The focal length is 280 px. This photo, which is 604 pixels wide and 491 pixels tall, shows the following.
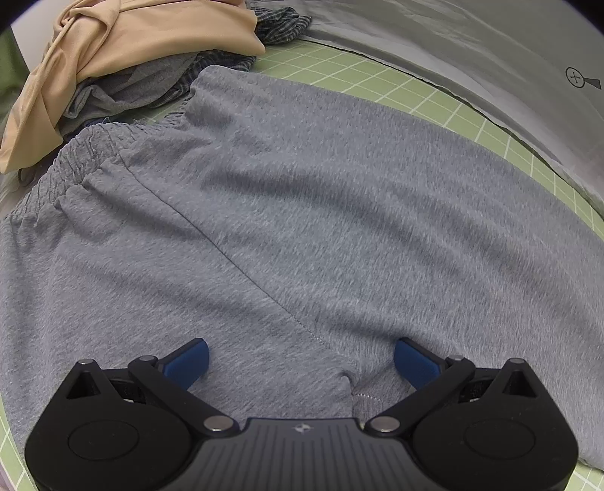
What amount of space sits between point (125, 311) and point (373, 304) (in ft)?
0.532

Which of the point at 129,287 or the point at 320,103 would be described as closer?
the point at 129,287

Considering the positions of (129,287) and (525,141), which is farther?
(525,141)

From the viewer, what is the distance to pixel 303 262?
0.178 metres

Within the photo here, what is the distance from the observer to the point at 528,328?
0.513 ft

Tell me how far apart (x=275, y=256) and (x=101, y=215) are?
14.9cm

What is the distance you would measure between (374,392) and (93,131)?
285mm

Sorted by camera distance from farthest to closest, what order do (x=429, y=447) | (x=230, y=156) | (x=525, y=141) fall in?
(x=525, y=141) → (x=230, y=156) → (x=429, y=447)

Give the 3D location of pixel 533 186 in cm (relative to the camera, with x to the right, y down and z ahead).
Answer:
(25.4, -9.8, 21.8)

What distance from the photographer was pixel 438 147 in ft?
0.757

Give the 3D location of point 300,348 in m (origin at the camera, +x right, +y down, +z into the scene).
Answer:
(0.000, 0.039, 0.151)

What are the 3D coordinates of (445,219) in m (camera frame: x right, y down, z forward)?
(0.105, -0.041, 0.184)

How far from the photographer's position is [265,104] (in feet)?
0.835

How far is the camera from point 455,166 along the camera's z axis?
0.221m

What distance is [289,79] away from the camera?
0.934 feet

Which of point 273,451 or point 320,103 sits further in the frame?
point 320,103

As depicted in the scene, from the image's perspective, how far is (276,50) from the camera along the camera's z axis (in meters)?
0.337

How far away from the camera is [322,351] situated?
0.484ft

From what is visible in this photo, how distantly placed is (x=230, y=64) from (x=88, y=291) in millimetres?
320

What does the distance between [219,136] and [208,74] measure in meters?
0.088

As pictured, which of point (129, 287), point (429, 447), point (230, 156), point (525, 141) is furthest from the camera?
point (525, 141)

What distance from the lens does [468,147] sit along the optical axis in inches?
9.15

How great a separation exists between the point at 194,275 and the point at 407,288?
0.137 meters
